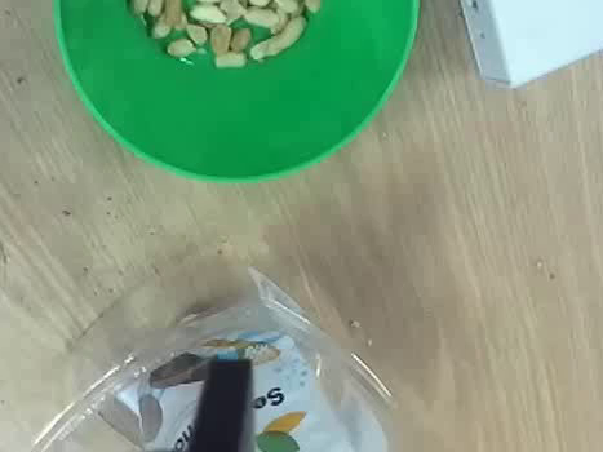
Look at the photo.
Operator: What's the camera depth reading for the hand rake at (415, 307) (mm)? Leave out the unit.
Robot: Not in frame.
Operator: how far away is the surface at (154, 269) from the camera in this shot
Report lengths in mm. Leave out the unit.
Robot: 535
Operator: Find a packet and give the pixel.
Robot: (305, 406)
